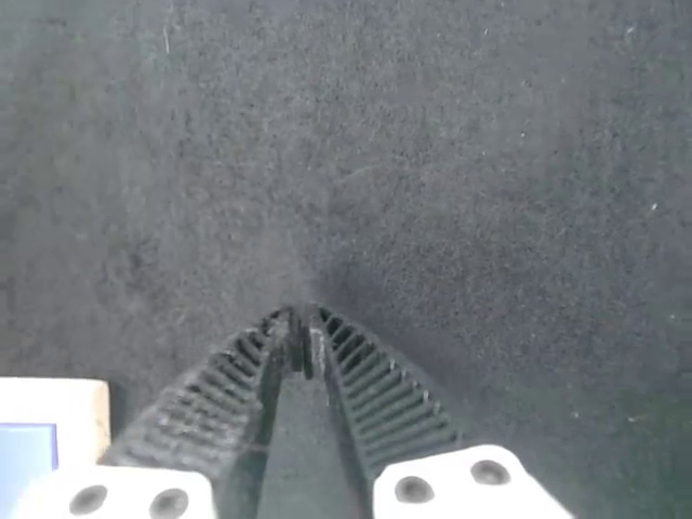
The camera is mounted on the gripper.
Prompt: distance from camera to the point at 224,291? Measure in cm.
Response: 14.2

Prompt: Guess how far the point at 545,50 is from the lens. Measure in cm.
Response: 13.6

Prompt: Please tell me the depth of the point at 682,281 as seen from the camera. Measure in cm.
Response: 13.7

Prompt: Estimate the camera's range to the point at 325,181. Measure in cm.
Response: 13.9

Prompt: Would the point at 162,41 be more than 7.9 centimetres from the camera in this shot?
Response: Yes

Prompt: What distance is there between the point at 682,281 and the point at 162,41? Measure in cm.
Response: 16.0

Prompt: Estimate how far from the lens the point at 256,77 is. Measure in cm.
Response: 13.8

